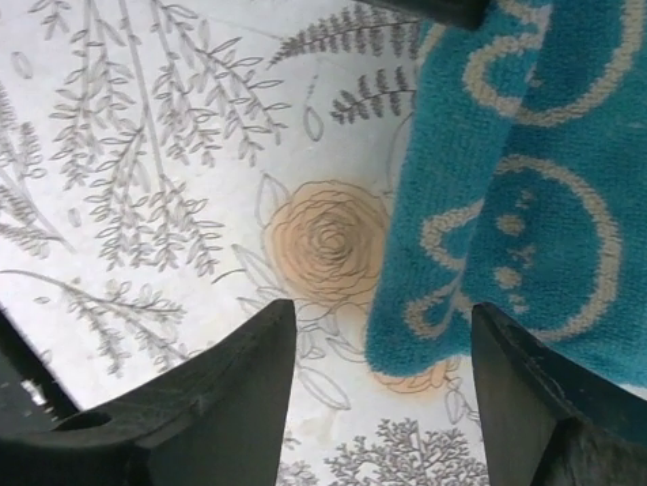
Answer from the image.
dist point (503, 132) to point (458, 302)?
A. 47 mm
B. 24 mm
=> A. 47 mm
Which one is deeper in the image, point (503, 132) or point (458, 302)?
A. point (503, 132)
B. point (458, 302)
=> B. point (458, 302)
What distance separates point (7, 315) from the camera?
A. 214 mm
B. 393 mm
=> A. 214 mm
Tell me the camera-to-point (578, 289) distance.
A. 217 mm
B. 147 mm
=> B. 147 mm
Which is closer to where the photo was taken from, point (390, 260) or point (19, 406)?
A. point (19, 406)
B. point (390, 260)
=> B. point (390, 260)
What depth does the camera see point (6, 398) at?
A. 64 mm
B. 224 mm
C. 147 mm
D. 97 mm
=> B. 224 mm
